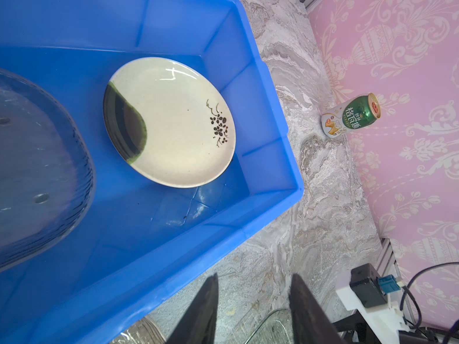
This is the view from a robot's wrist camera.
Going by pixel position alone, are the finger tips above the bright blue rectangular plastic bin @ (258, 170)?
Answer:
No.
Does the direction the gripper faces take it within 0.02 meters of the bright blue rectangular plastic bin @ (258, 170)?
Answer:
No
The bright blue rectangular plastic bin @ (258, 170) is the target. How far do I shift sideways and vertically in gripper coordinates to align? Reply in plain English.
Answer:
Go 0.009 meters to the right and 0.037 meters down.
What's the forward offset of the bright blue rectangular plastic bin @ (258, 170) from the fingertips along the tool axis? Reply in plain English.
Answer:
0.195 meters ahead.
